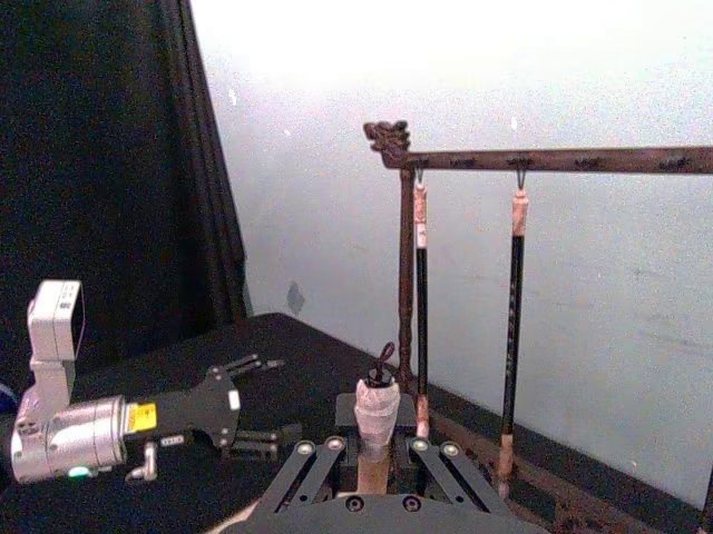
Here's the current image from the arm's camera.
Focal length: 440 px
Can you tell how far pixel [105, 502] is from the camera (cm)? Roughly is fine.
Around 47 centimetres.
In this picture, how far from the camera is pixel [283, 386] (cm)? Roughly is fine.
Close to 67 centimetres.
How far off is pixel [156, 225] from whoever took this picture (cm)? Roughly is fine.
It's about 91 centimetres away.
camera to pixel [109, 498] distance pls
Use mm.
478 millimetres from the camera.
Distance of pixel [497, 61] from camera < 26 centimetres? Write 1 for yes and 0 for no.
0
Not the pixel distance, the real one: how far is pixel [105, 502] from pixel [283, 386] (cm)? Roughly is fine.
Estimated: 26 centimetres.
